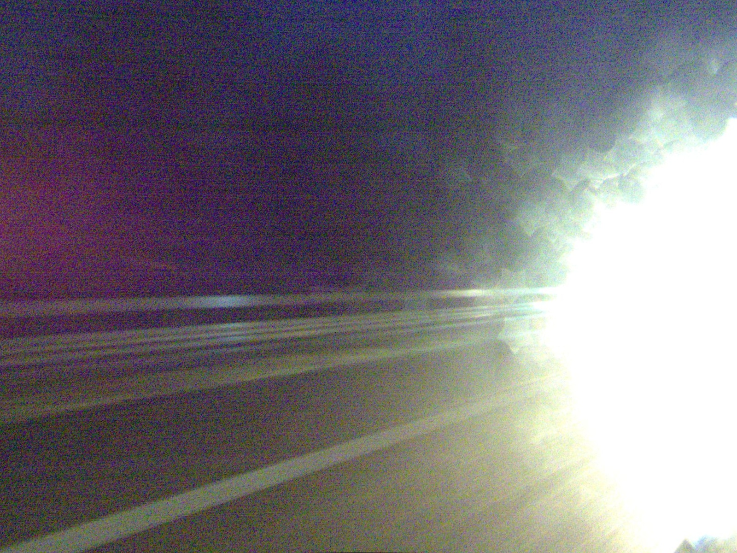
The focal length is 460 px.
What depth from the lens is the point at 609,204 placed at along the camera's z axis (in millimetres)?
29935

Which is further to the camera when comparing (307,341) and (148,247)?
(148,247)

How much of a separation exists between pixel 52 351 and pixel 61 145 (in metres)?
6.13

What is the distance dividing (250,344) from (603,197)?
2873cm

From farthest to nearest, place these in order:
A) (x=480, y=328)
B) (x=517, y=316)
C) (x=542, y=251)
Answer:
(x=542, y=251) → (x=517, y=316) → (x=480, y=328)

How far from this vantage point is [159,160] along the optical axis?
472 inches

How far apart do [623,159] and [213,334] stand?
3033 centimetres

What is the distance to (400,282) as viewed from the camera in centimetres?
1566

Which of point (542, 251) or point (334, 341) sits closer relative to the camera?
point (334, 341)

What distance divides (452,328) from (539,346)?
2393 millimetres

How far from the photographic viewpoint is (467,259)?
1750 centimetres

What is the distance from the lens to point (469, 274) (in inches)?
799

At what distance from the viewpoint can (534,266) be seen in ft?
72.1

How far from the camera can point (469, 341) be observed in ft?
33.7

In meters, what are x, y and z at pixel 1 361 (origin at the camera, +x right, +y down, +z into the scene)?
(-4.10, 0.91, 5.08)

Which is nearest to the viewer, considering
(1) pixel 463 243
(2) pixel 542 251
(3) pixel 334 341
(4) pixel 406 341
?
(3) pixel 334 341

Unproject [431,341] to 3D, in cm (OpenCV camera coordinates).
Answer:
(131, 130, 947)

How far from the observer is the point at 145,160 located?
39.1ft

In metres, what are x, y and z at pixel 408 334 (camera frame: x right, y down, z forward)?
(0.94, 1.30, 10.70)

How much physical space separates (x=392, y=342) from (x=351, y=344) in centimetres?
86

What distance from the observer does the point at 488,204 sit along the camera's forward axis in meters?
21.8

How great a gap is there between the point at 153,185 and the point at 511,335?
9.78 metres
